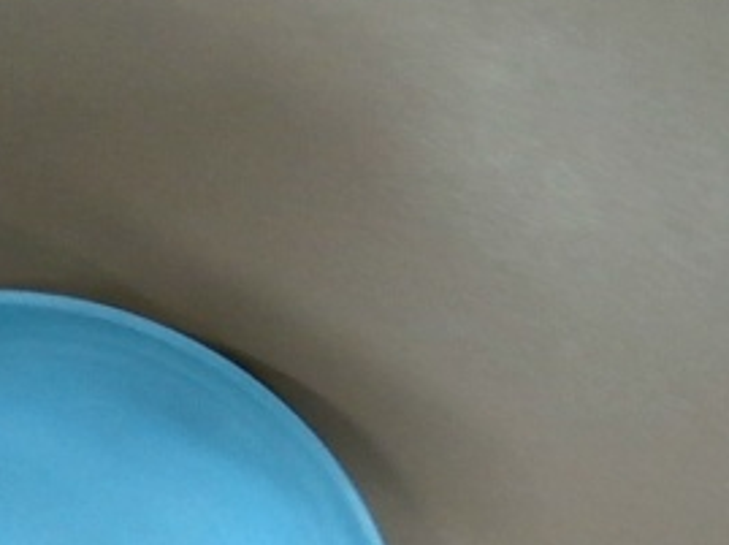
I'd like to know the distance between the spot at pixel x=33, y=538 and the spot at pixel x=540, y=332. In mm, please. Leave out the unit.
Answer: 144
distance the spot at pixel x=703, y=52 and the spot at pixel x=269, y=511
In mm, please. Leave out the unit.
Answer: 154
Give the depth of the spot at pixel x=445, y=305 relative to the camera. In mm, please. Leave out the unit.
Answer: 268
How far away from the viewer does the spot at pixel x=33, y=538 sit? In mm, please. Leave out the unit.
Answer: 270
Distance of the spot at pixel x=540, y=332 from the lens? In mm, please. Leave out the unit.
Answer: 270
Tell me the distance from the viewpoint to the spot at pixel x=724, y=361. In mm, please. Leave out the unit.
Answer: 273
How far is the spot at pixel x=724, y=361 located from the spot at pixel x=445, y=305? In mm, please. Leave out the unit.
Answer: 72
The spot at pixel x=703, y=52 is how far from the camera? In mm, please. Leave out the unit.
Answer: 261
